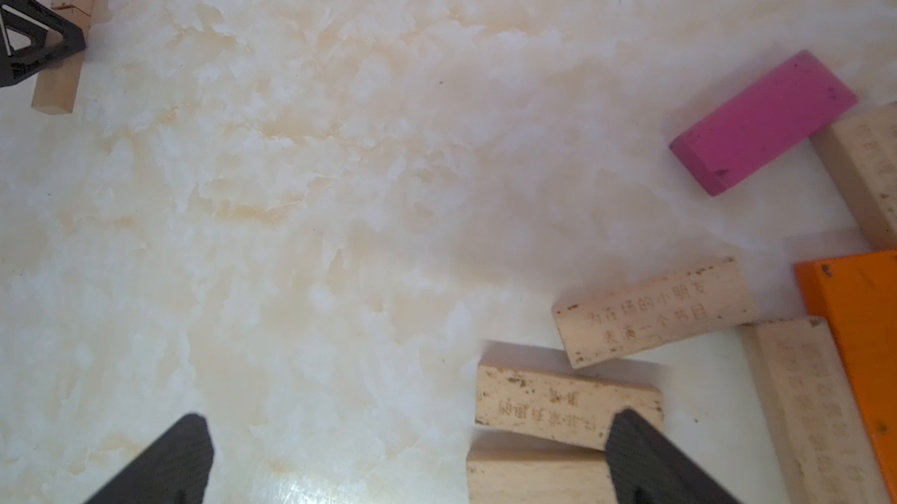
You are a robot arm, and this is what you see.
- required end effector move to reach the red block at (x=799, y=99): Right 16.5 cm / up 4.7 cm / forward 11.0 cm.
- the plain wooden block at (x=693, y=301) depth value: 17.0 cm.
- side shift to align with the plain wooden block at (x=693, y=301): Right 12.0 cm.
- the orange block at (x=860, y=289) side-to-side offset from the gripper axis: Right 17.4 cm.
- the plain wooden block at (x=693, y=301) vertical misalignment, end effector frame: Down 2.2 cm.
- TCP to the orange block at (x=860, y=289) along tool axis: 6.5 cm.
